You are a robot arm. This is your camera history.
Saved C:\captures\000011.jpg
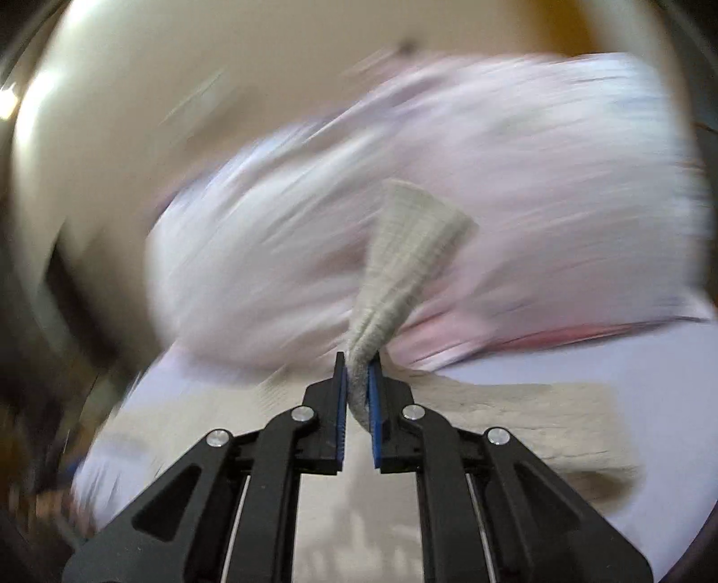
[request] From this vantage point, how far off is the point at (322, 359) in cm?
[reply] 36.9
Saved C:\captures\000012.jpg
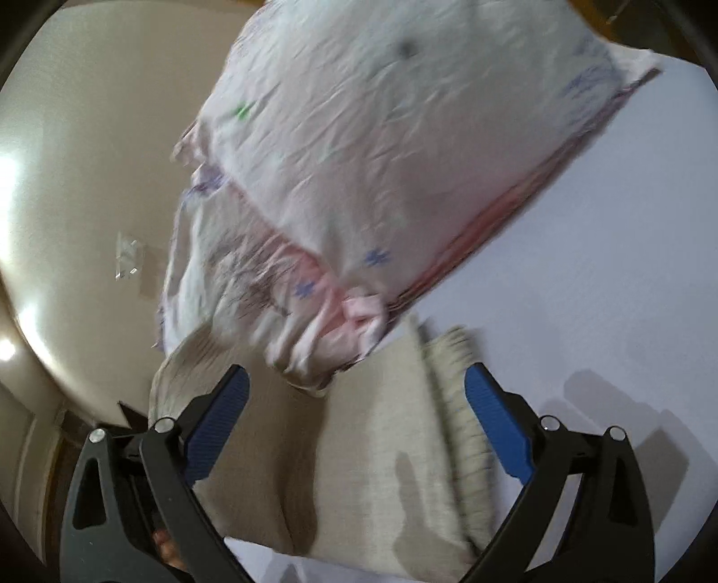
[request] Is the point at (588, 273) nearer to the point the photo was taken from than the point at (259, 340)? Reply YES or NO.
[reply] YES.
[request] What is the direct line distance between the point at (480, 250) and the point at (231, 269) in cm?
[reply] 30.5
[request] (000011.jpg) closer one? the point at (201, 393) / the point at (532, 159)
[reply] point at (532, 159)
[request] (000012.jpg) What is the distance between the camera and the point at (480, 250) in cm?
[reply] 24.2
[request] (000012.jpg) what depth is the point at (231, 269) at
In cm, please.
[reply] 34.3
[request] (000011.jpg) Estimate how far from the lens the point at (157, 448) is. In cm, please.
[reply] 30.0
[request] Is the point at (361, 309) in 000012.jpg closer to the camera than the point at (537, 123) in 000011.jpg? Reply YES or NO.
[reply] NO.
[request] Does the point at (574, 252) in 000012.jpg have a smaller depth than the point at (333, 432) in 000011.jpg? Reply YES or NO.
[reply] NO.
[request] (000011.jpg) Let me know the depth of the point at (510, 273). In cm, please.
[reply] 25.7
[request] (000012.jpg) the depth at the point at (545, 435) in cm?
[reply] 6.1
